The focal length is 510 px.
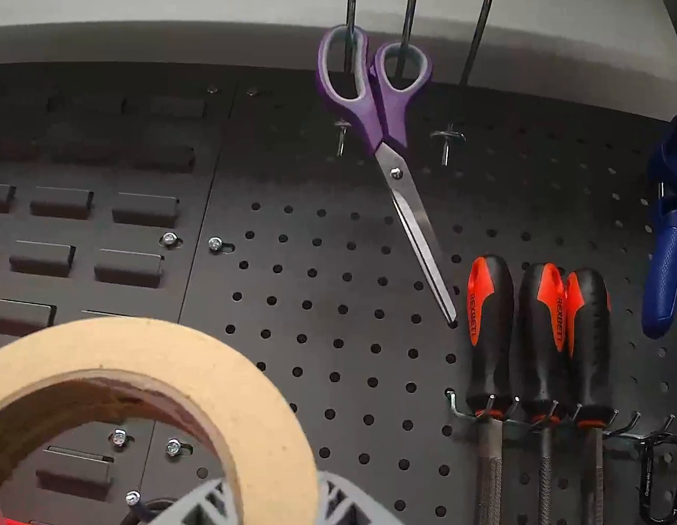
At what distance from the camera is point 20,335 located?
33.3 centimetres

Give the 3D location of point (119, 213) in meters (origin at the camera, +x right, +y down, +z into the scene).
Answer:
(-0.167, -0.042, 0.376)

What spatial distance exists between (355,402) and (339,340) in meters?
0.044

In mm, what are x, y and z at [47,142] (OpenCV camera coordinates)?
(-247, -110, 411)

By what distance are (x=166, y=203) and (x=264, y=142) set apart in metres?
0.095

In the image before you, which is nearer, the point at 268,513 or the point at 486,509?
the point at 268,513

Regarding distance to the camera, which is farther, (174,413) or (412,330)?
(412,330)

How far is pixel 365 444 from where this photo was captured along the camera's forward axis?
311 millimetres

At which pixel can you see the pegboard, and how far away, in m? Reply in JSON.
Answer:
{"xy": [336, 340], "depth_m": 0.344}

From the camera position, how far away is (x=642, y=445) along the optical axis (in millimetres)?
315

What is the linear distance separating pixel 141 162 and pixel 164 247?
0.276 ft

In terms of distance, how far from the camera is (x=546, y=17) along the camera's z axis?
670 millimetres

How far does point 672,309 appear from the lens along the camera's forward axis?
0.301 m

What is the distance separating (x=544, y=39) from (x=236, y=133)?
444 millimetres

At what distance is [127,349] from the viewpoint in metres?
0.124

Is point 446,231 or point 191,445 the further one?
point 446,231

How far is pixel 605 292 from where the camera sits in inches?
13.30

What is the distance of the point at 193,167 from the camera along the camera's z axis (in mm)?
404
